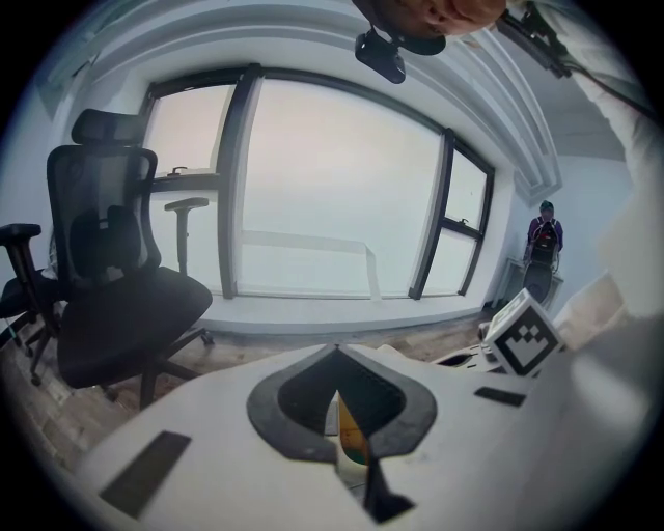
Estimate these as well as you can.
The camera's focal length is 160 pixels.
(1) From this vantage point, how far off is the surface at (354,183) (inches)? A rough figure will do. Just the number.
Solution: 42
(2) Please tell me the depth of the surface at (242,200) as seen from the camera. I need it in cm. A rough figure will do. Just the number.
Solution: 93
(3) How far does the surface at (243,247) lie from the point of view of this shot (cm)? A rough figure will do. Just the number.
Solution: 103
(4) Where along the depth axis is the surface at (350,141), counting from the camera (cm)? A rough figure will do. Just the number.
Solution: 95
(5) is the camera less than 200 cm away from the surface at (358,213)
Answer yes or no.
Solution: Yes.
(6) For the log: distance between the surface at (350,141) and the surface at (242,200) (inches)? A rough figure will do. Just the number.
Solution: 34
